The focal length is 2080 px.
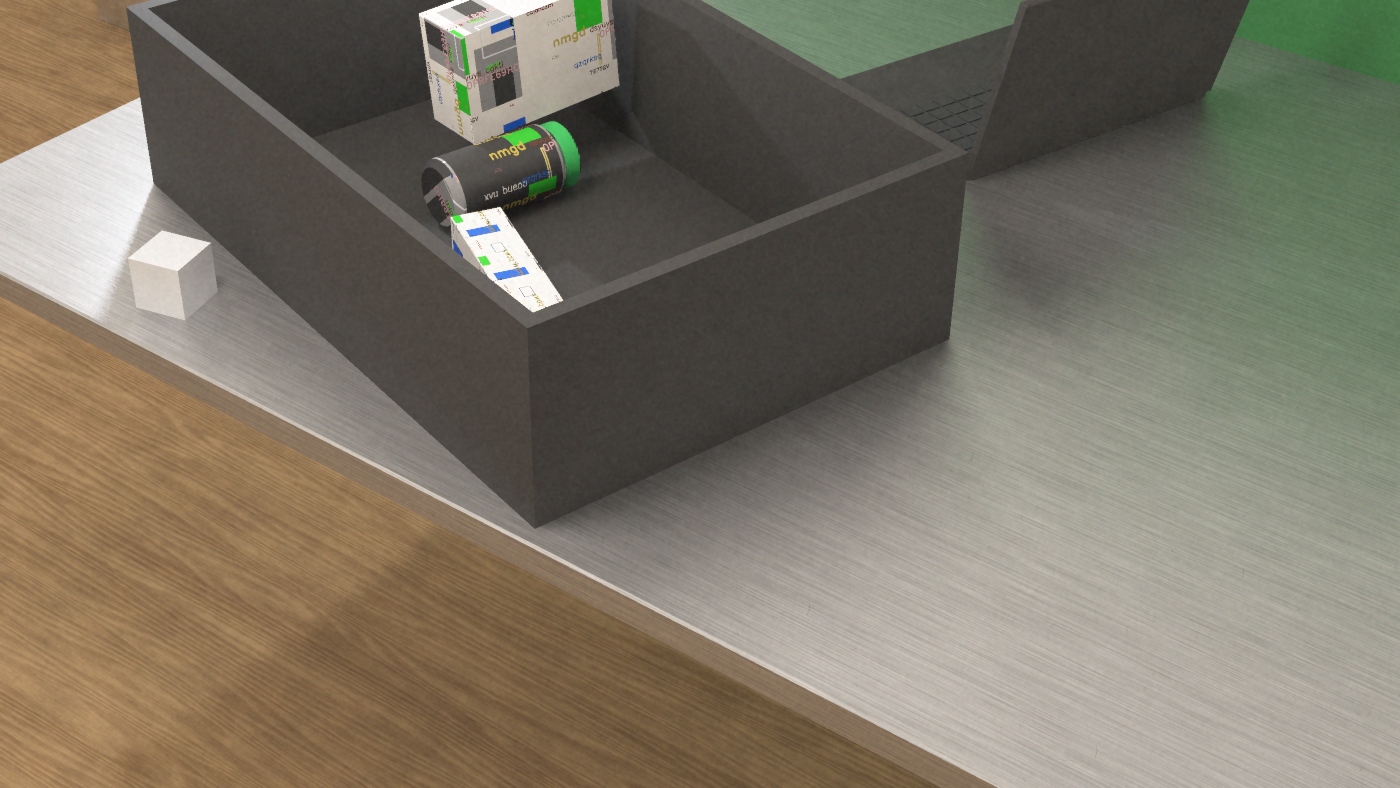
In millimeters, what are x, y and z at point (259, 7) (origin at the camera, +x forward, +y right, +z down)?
(1807, -383, -336)

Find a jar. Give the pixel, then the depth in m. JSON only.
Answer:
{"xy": [501, 172], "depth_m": 1.759}

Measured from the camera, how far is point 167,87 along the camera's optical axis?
173.1 cm

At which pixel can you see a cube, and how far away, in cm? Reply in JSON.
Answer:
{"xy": [173, 275], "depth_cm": 164.3}

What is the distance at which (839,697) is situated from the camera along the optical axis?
132.8 centimetres

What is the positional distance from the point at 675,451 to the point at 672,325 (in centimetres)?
11.2

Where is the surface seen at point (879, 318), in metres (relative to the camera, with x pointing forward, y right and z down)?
(1.593, 0.138, -0.058)

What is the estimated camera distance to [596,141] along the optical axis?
6.272 feet

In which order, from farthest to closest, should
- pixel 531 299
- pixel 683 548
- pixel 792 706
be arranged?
pixel 531 299, pixel 683 548, pixel 792 706

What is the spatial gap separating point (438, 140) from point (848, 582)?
697 mm

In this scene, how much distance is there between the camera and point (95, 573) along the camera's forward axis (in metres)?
2.53

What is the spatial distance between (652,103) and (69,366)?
1.33 metres

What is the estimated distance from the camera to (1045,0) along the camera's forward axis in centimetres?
173.5

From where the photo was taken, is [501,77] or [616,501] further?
[501,77]

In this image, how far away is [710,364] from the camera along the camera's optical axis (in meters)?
1.49

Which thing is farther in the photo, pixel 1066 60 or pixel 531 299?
pixel 1066 60

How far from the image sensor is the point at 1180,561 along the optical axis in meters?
1.44

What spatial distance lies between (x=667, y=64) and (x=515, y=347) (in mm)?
518

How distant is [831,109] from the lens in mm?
1659
